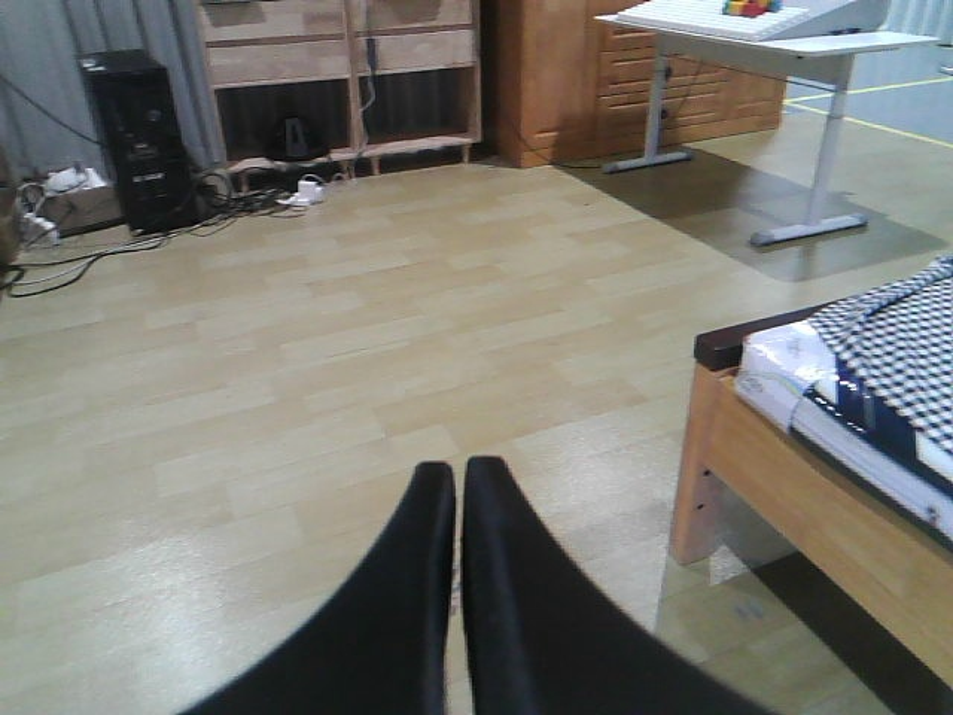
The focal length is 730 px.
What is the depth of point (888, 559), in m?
0.89
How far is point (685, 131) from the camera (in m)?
3.70
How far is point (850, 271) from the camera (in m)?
2.36
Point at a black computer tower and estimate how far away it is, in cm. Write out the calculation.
Pixel: (127, 85)
Edge pixels: (118, 51), (167, 230)
Apparent size = √((167 − 118)² + (230 − 51)²) = 186 px
Actual size ≈ 69.5 cm
Distance = focal length × actual size ÷ apparent size = 730 × 69.5 ÷ 186 = 272.8 cm
